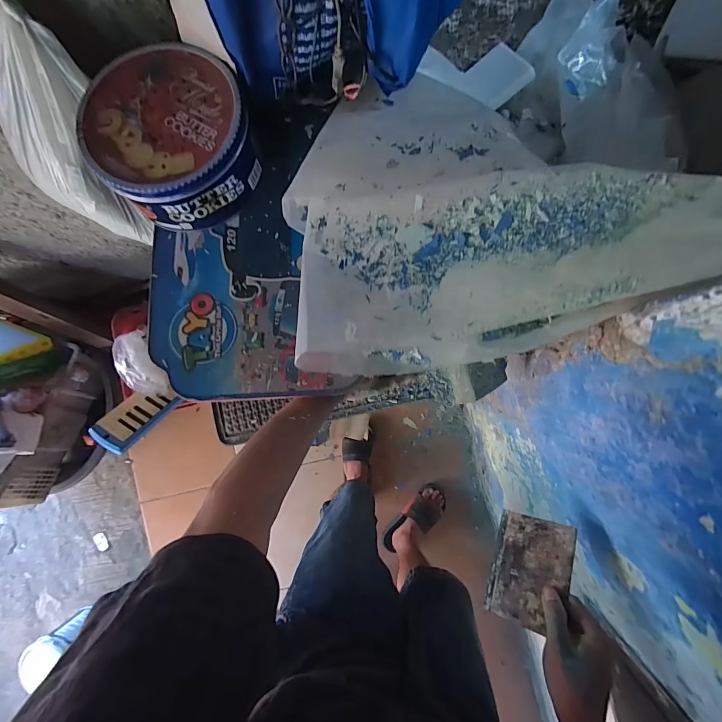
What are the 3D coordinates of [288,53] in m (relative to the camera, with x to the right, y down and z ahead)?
(-0.077, -0.326, 0.394)

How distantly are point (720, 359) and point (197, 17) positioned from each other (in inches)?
21.36

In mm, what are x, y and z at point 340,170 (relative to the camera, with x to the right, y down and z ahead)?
(-21, -195, 381)

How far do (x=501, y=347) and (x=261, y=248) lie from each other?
0.334 metres

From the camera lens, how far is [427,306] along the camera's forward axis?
12.42 inches

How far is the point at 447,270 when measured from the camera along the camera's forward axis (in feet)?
1.046

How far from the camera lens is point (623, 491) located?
36.5cm

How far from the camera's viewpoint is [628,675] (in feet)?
1.573

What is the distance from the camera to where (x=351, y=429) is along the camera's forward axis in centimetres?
97.3

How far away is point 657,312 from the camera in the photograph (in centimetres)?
25.0

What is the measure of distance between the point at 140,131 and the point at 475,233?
39.6cm

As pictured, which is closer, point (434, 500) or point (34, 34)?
point (34, 34)

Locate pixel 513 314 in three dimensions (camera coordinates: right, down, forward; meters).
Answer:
(0.116, -0.036, 0.283)

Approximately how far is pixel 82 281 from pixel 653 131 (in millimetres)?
1326

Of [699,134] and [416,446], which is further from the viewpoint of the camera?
[416,446]

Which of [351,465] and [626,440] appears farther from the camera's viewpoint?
[351,465]

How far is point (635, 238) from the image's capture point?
0.887 feet

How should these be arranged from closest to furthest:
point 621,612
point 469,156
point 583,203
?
point 583,203 < point 469,156 < point 621,612

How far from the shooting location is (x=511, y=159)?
0.379 m

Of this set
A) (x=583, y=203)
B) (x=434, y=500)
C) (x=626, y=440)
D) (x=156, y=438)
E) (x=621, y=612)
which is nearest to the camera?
(x=583, y=203)

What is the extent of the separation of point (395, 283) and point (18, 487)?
4.080 feet

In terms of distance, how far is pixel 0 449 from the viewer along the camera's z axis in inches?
34.58

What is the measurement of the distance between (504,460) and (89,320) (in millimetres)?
1280
